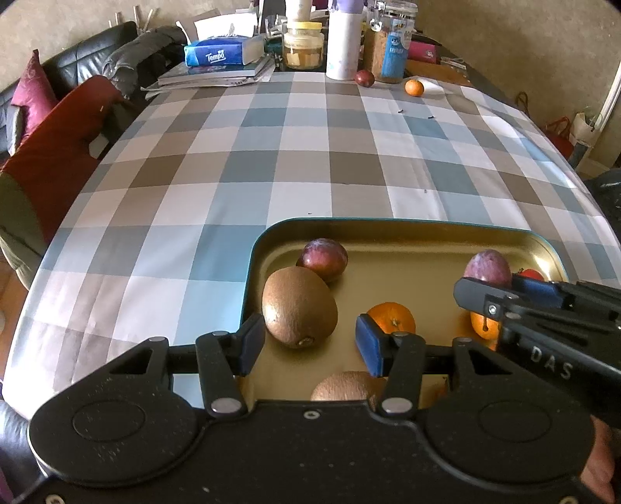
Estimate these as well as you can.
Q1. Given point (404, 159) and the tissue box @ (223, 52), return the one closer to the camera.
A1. point (404, 159)

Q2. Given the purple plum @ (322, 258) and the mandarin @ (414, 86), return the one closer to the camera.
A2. purple plum

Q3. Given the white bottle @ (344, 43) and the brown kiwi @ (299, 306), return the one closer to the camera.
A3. brown kiwi

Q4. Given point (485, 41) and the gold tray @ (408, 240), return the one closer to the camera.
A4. gold tray @ (408, 240)

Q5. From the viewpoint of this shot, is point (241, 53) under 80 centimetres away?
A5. yep

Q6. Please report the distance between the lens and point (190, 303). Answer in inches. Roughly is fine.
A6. 9

